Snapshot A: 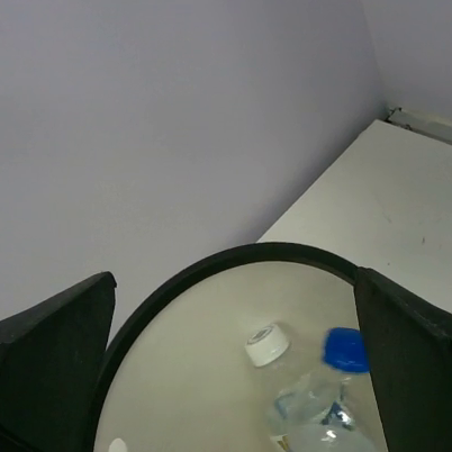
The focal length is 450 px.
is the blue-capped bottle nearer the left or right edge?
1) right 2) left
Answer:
1) right
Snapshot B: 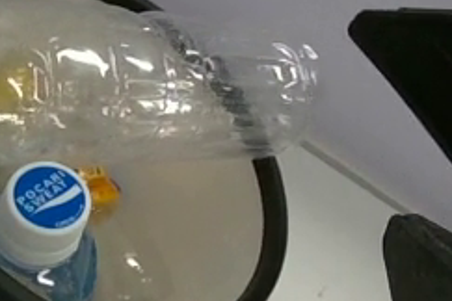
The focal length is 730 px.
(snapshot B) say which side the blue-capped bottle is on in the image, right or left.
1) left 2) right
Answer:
1) left
